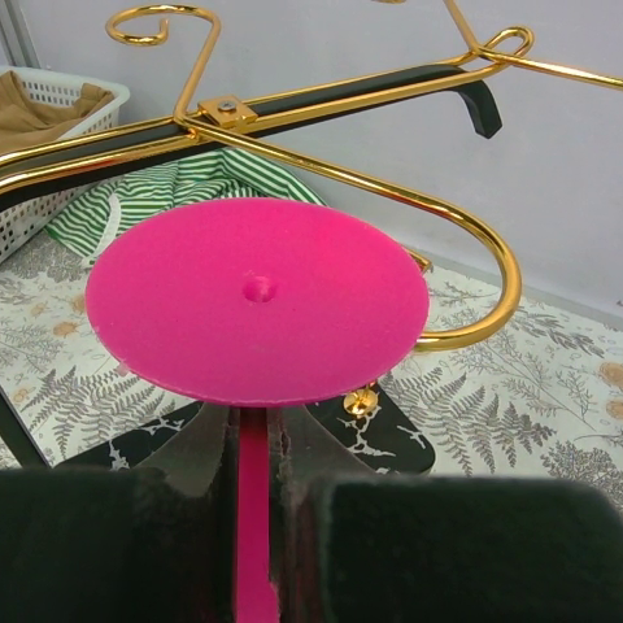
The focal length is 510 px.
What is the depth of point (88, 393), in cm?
44.5
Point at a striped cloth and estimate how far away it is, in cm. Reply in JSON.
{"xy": [113, 207], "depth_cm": 60.8}
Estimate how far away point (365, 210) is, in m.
0.598
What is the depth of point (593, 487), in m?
0.034
